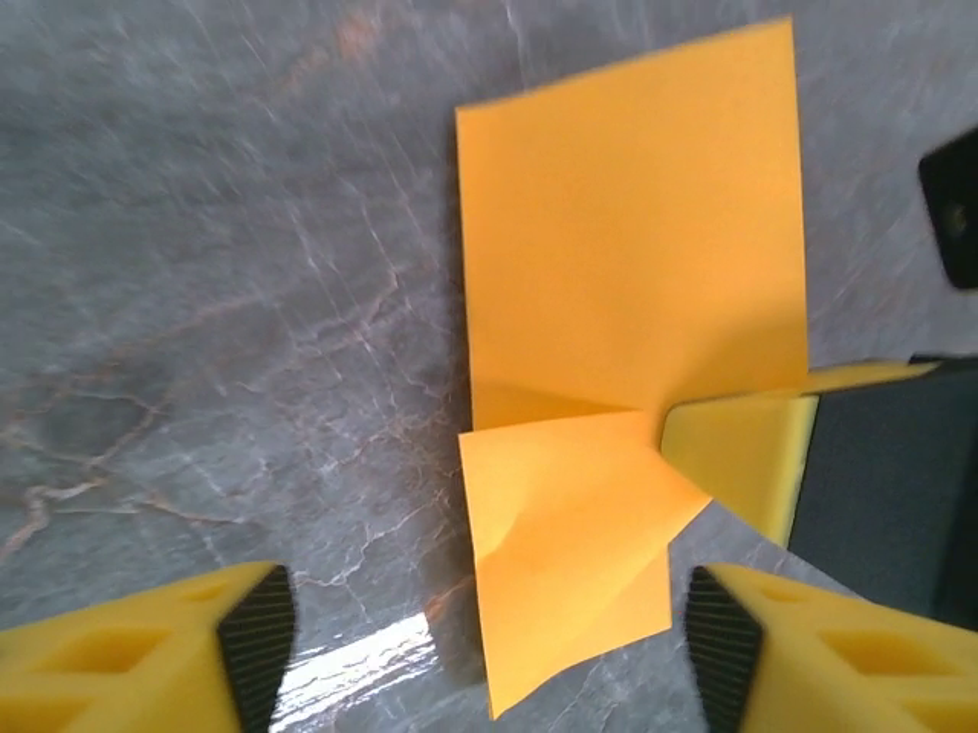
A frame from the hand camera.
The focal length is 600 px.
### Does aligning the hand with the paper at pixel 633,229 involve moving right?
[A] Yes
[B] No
A

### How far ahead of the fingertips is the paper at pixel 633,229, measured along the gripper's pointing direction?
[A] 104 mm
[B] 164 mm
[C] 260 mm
A

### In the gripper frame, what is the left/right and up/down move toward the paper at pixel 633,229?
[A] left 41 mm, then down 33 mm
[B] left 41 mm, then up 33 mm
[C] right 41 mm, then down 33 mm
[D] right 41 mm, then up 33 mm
D

